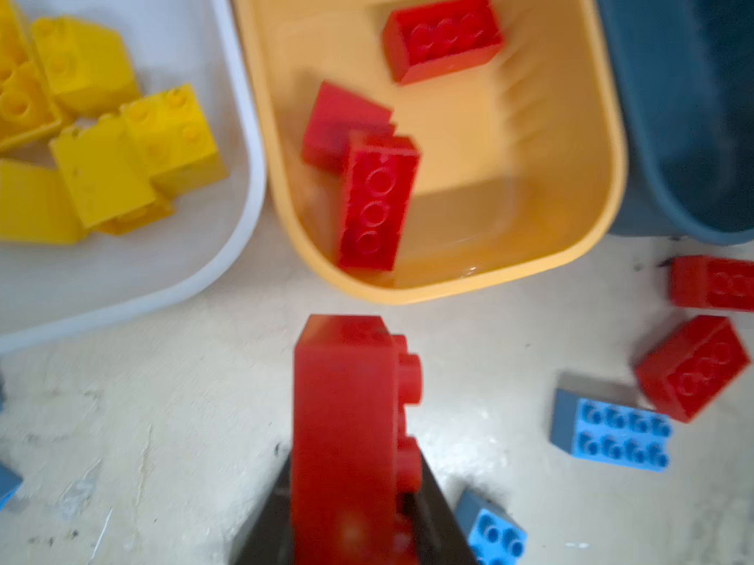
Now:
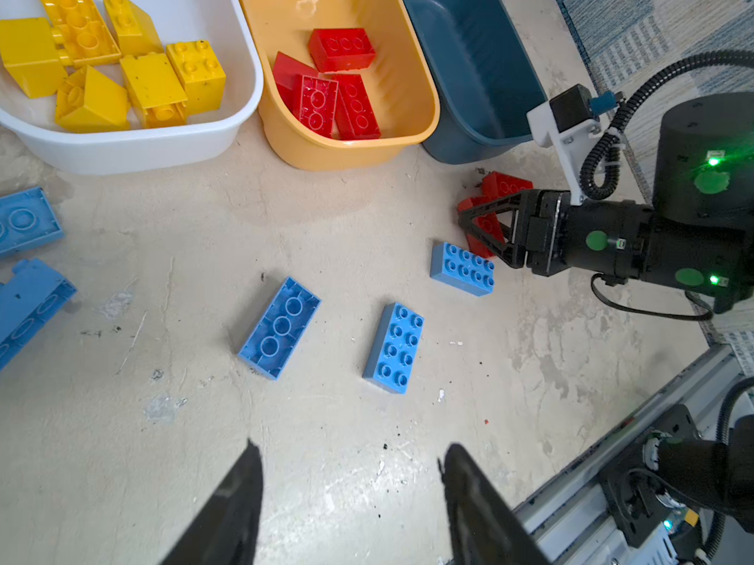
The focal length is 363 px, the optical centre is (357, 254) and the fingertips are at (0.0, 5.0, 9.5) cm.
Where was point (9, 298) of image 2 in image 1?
out of view
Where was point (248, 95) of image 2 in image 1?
[241, 205]
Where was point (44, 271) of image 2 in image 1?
out of view
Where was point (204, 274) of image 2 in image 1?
[192, 449]
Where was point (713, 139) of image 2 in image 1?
out of view
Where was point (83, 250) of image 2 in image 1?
[32, 422]
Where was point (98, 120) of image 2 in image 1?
[32, 241]
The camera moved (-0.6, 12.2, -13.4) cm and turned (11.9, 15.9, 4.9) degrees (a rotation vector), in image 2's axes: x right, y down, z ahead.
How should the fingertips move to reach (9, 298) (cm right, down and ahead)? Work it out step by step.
In image 1: out of view, so can't triangulate
Depth ≈ 19.2 cm
Right of the camera = (x - centre x) · depth / focal length = (9 - 357) · 19.2 / 363 = -18.4 cm
Down from the camera = (y - centre y) · depth / focal length = (298 - 254) · 19.2 / 363 = 2.3 cm
From the fingertips = (right, down, depth) - fingertips = (-18.4, 2.3, 19.2) - (0.0, 5.0, 9.5) = (-18.4, -2.7, 9.7) cm
Between the fingers? no
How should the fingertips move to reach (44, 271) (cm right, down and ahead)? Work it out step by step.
In image 1: out of view, so can't triangulate
Depth ≈ 20.2 cm
Right of the camera = (x - centre x) · depth / focal length = (44 - 357) · 20.2 / 363 = -17.4 cm
Down from the camera = (y - centre y) · depth / focal length = (271 - 254) · 20.2 / 363 = 0.9 cm
From the fingertips = (right, down, depth) - fingertips = (-17.4, 0.9, 20.2) - (0.0, 5.0, 9.5) = (-17.4, -4.1, 10.7) cm
Between the fingers? no
